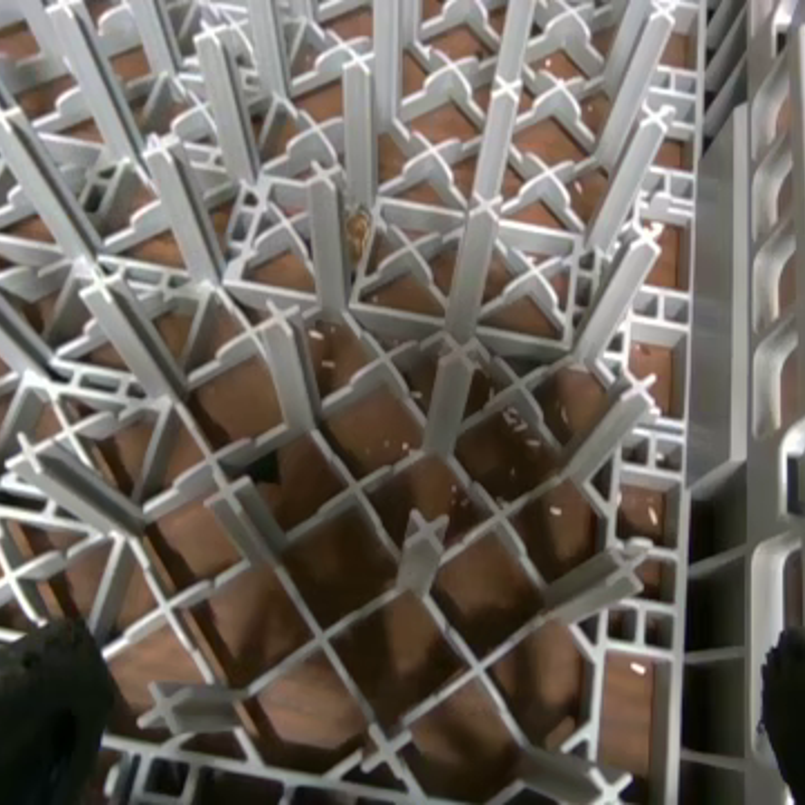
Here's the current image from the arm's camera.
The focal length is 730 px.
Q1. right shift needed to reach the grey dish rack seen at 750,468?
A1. Yes.

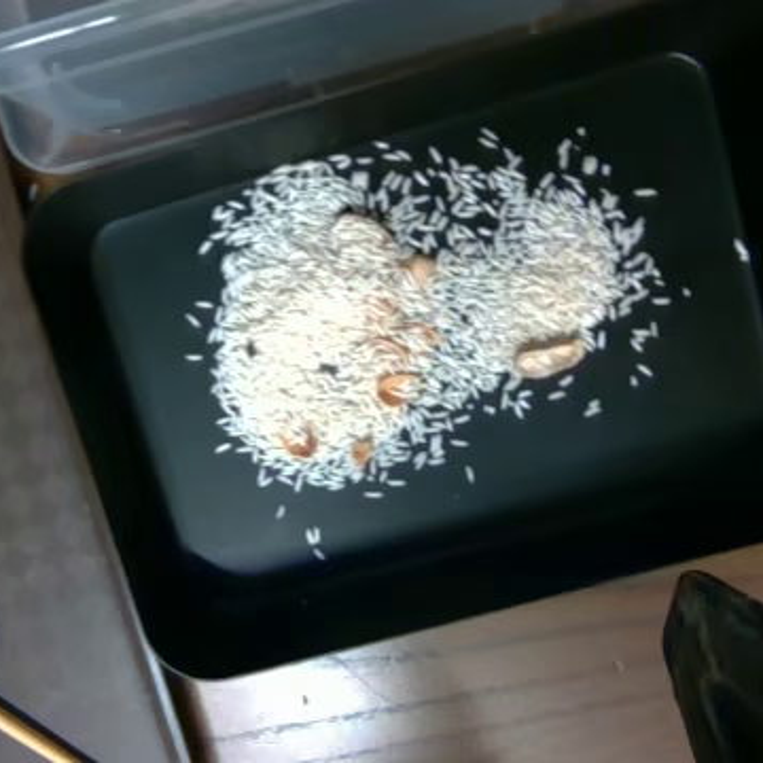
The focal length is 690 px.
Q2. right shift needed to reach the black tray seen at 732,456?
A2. Yes.

